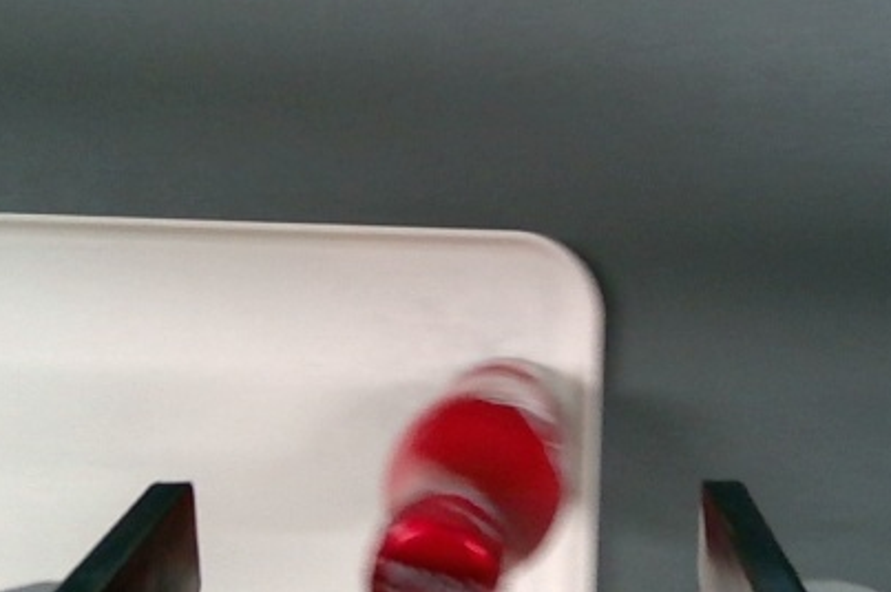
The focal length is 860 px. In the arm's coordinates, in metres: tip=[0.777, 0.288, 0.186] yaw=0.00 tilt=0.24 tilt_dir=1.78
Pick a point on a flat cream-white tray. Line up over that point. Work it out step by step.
Flat cream-white tray: at (40, 381)
Spot straight below the gripper: (483, 412)
Offset right in the picture ≈ -0.189 m
Offset up in the picture ≈ 0.005 m
Picture right, in the arm's axes = (cos(yaw), sin(yaw)) = (cos(0.00), sin(0.00)) = (1.000, 0.000)
Picture up, in the arm's axes = (-sin(yaw), cos(yaw)) = (0.000, 1.000)
Move = offset right · picture right + offset up · picture up = -0.189 · (1.000, 0.000) + 0.005 · (0.000, 1.000) = (-0.189, 0.005) m
New position = tip + move = (0.777, 0.288) + (-0.189, 0.005) = (0.588, 0.293) m
Length of the move = √((-0.189)² + 0.005²) = 0.189 m
Lined up to begin with (within 0.02 m)? 0.189 ≥ 0.02, so no
